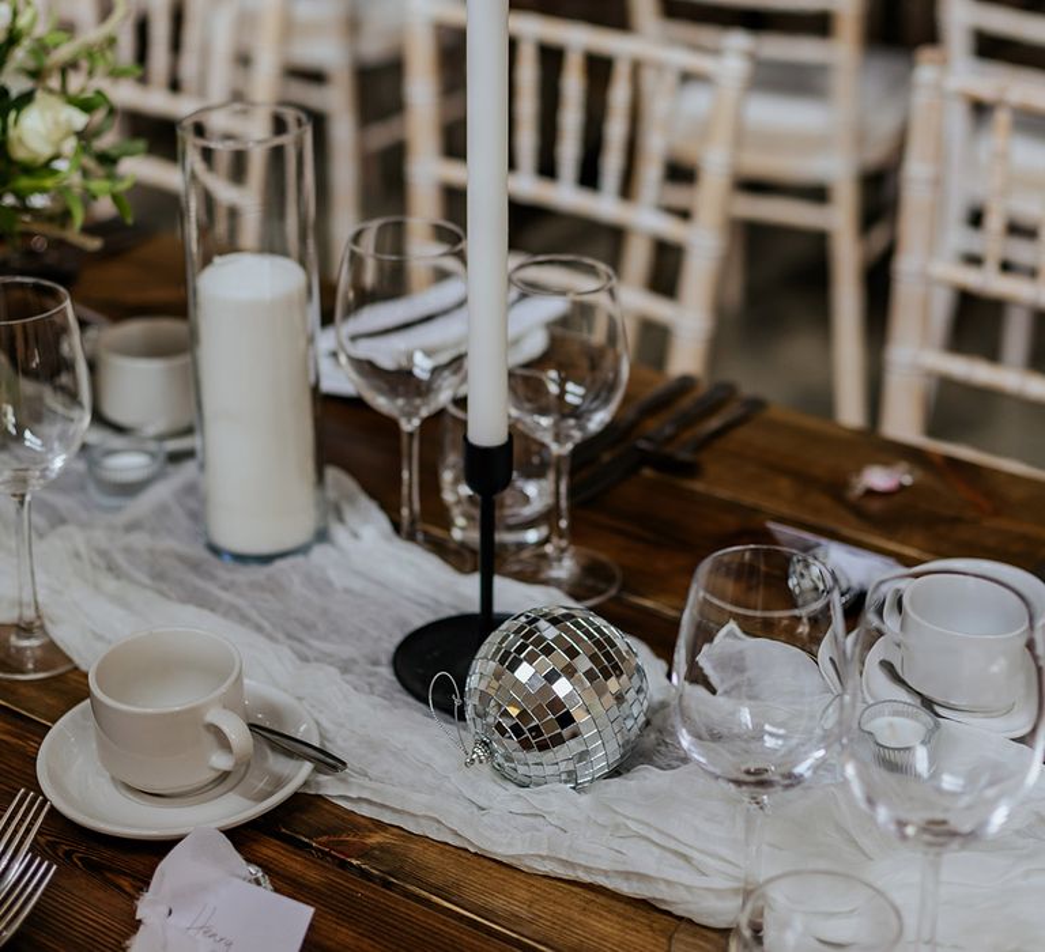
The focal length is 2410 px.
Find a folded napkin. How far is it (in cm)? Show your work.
Pixel: (429, 335)
Edges: (320, 351), (565, 308)
Size in pixels = √((565 − 320)² + (351 − 308)²) = 249 px
True size ≈ 16.2 cm
Depth = focal length × true size ÷ size in pixels = 2410 × 16.2 ÷ 249 = 156.8 cm
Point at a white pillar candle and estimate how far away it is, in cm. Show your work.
Pixel: (256, 404)
Edges: (251, 255), (261, 554)
Size in pixels = √((261 − 251)² + (554 − 255)²) = 299 px
True size ≈ 19.5 cm
Depth = focal length × true size ÷ size in pixels = 2410 × 19.5 ÷ 299 = 157.2 cm
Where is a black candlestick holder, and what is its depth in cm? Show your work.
Pixel: (460, 627)
Edges: (433, 703), (509, 434)
Size in pixels = √((509 − 433)² + (703 − 434)²) = 280 px
True size ≈ 17.1 cm
Depth = focal length × true size ÷ size in pixels = 2410 × 17.1 ÷ 280 = 147.2 cm
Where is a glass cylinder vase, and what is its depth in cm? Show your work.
Pixel: (252, 324)
Edges: (244, 104), (264, 556)
Size in pixels = √((264 − 244)² + (556 − 104)²) = 452 px
True size ≈ 29.4 cm
Depth = focal length × true size ÷ size in pixels = 2410 × 29.4 ÷ 452 = 156.8 cm
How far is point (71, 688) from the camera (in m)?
1.460
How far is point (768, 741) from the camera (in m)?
1.236
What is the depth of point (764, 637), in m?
1.243
